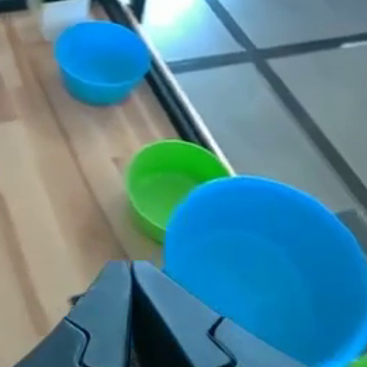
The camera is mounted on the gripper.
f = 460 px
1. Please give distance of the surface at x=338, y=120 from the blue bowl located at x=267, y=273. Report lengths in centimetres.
188.5 centimetres
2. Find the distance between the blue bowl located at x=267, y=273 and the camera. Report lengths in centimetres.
31.2 centimetres
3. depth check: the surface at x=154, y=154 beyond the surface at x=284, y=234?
yes
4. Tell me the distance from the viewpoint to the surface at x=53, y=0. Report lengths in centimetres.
56.5 centimetres
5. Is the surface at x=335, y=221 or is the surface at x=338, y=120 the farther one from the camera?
the surface at x=338, y=120
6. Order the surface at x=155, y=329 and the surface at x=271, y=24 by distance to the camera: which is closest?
the surface at x=155, y=329
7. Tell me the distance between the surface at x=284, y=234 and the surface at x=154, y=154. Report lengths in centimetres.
23.1 centimetres
